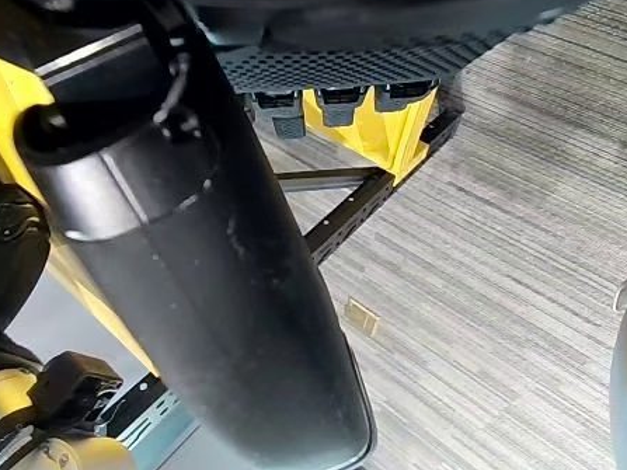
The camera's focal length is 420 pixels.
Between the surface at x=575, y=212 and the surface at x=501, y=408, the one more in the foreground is the surface at x=575, y=212.
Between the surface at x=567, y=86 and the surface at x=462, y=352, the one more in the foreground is the surface at x=567, y=86.
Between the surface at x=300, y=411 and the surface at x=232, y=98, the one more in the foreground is the surface at x=232, y=98.
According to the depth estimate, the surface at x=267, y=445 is 9.4 cm from the camera.
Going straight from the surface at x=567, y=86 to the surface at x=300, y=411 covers 68.9 cm.
